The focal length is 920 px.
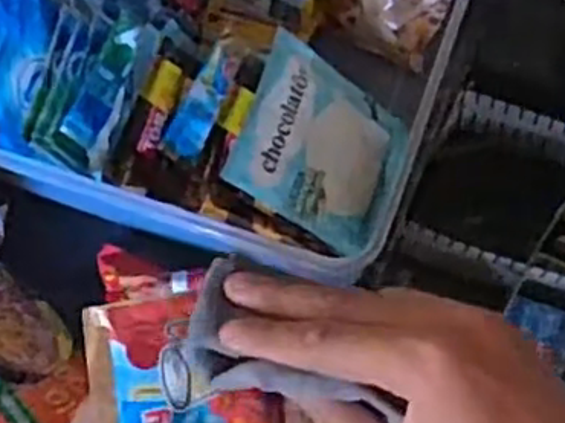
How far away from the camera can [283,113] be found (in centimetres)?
50.0

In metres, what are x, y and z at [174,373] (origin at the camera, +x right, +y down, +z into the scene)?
(-0.045, 0.068, 0.389)

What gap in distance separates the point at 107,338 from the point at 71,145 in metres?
0.16

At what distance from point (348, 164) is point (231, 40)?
10.0 cm

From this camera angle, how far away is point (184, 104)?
1.703 feet

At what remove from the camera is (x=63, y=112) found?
509 millimetres

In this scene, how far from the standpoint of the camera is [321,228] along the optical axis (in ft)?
1.69

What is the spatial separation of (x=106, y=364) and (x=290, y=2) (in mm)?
304

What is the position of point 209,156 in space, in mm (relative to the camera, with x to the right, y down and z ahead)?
(-40, -30, 506)

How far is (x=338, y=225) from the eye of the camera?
521mm

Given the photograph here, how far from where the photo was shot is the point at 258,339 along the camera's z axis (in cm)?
36.2

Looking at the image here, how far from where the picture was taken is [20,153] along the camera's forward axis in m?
0.51

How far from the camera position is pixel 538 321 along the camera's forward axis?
0.69m

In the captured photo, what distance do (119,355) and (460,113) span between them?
1.500ft

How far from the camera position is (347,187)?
525 mm

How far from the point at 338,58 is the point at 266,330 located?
31.1 centimetres

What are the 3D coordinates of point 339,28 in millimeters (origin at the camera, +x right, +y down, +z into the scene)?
(39, -123, 622)
